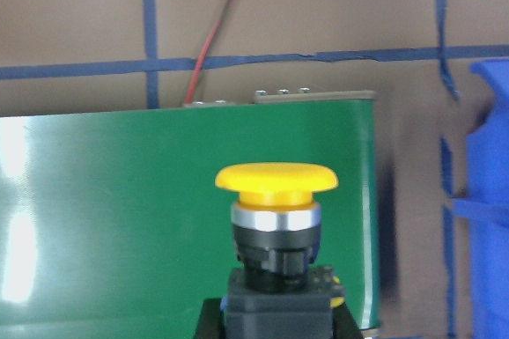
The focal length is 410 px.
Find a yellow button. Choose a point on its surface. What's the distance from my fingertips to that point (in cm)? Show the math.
Where the fingertips would meet: pixel (272, 322), depth ~ 16.0 cm
Yellow button: pixel (269, 184), depth ~ 13.2 cm
Forward = object depth - fingertip depth = 13.2 - 16.0 = -2.8 cm
Right of the fingertips ~ -0.3 cm
Down from the fingertips ~ -5.5 cm
Distance = sqrt(forward**2 + right**2 + down**2) = sqrt((-2.8)**2 + (-0.3)**2 + (-5.5)**2) = 6.2 cm
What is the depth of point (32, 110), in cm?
32.8
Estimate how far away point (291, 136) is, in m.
0.266
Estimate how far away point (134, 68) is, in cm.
33.0
